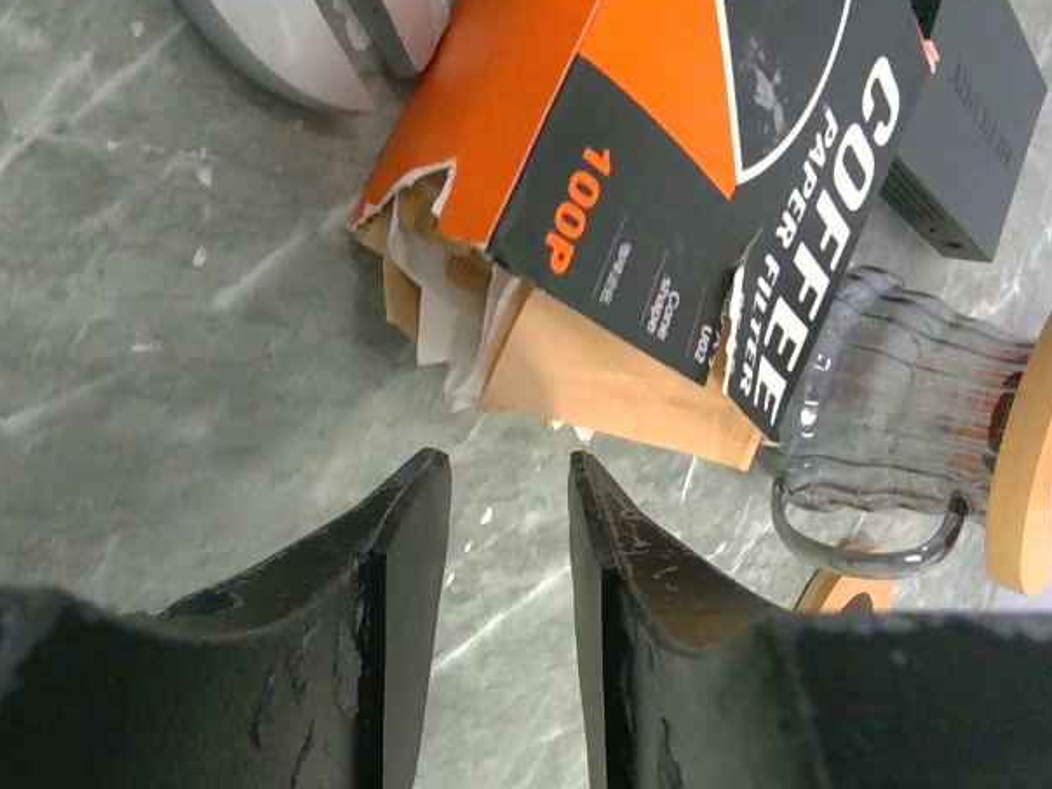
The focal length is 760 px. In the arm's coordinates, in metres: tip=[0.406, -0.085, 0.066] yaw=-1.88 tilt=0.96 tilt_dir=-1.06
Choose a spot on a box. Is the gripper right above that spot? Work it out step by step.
Box: at (655, 117)
Going straight down, the gripper lands at: (364, 408)
Gap right in the picture ≈ 0.033 m
Gap up in the picture ≈ 0.067 m
Picture right, in the arm's axes = (cos(yaw), sin(yaw)) = (cos(-1.88), sin(-1.88)) = (-0.304, -0.953)
Picture up, in the arm's axes = (-sin(yaw), cos(yaw)) = (0.953, -0.304)
Move = gap right × picture right + gap up × picture up = 0.033 × (-0.304, -0.953) + 0.067 × (0.953, -0.304) = (0.054, -0.052) m
New position = tip + move = (0.406, -0.085) + (0.054, -0.052) = (0.460, -0.137) m
Distance to move = √(0.054² + (-0.052)²) = 0.075 m
Lined up (within 0.02 m)? 0.075 ≥ 0.02, so no
